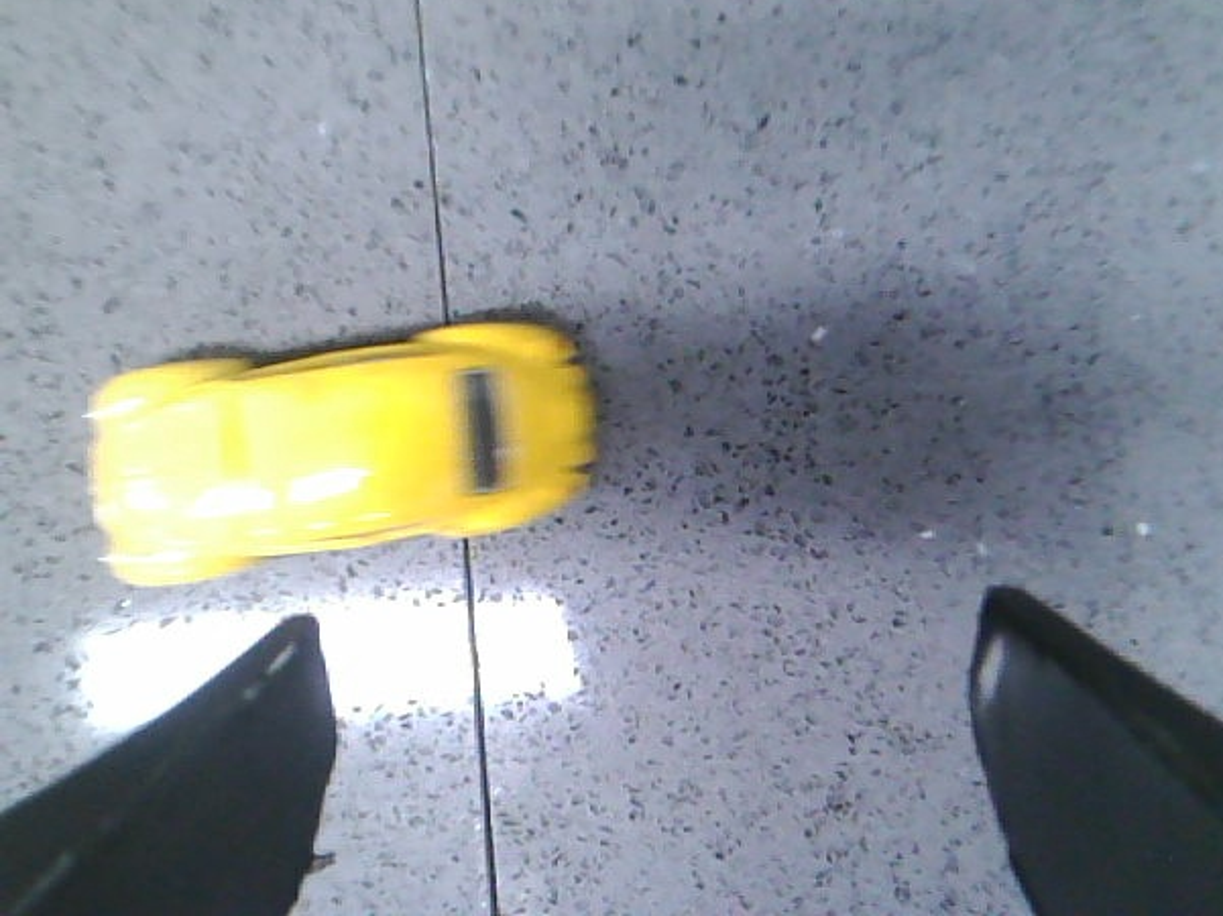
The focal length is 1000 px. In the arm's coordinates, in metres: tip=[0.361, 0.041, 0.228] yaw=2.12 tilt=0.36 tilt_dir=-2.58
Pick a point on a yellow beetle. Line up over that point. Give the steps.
Yellow beetle: pixel (450, 432)
Where the gripper would land: (669, 538)
Gap right in the picture: about -0.047 m
Gap up in the picture: about 0.028 m
Picture right, in the arm's axes = (cos(yaw), sin(yaw)) = (cos(2.12), sin(2.12)) = (-0.522, 0.853)
Picture up, in the arm's axes = (-sin(yaw), cos(yaw)) = (-0.853, -0.522)
Move = gap right * picture right + gap up * picture up = -0.047 * (-0.522, 0.853) + 0.028 * (-0.853, -0.522) = (0.001, -0.055) m
New position = tip + move = (0.361, 0.041) + (0.001, -0.055) = (0.362, -0.014) m
Distance to move = sqrt(0.001^2 + (-0.055)^2) = 0.055 m
Lined up before the move (within 0.02 m)? 0.055 >= 0.02, so no
